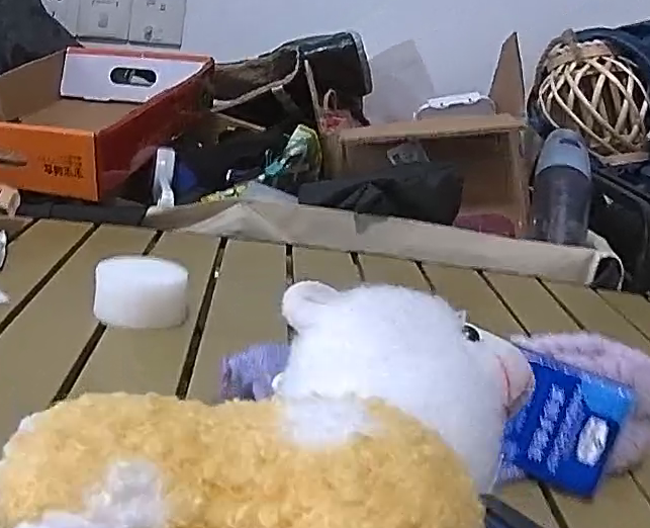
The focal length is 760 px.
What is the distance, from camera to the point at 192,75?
3.168 ft

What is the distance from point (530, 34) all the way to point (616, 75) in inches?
6.63

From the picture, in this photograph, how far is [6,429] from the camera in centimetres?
32.2

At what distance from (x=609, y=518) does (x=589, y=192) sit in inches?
23.95

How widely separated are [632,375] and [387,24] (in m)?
0.932

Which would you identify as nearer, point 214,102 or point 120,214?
point 120,214

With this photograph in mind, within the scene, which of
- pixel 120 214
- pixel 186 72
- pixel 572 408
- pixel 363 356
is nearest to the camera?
pixel 363 356

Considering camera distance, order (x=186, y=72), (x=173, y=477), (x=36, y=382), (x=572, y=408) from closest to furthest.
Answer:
(x=173, y=477), (x=572, y=408), (x=36, y=382), (x=186, y=72)

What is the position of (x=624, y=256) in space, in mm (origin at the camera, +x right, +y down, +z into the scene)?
(321, -12, 765)

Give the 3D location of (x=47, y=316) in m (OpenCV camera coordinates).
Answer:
(-0.176, 0.032, 0.456)

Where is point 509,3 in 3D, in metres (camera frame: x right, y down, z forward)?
(0.310, -0.429, 1.171)

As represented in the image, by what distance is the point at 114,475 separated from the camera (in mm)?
115

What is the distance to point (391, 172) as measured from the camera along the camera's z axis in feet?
2.439

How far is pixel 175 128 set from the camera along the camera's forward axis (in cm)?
86.8

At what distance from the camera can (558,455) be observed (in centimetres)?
33.1

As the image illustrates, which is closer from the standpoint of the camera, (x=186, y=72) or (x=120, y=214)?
(x=120, y=214)

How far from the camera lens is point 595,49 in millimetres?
1096

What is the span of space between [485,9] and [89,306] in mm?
924

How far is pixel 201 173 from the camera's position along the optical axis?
2.635 feet

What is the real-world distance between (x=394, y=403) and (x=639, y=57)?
3.557 feet

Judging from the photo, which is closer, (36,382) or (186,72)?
(36,382)

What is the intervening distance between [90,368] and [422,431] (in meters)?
0.307

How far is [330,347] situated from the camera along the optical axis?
0.163 meters
